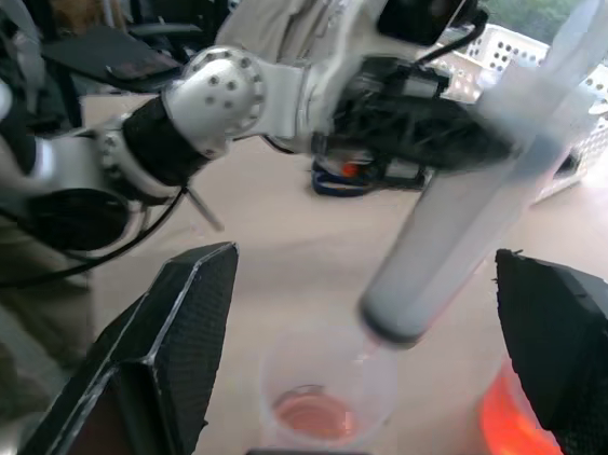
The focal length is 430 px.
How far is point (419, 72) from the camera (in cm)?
19.8
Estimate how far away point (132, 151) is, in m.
0.280
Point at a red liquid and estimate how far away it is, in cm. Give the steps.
Position in the image: (308, 411)
Edges: (280, 399), (355, 426)
Apparent span = √((355 − 280)² + (426 − 399)²) = 80 px
Real span ≈ 5.2 cm
Distance = focal length × real span / apparent span = 430 × 5.2 / 80 = 27.9 cm
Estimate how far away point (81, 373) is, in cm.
6.2
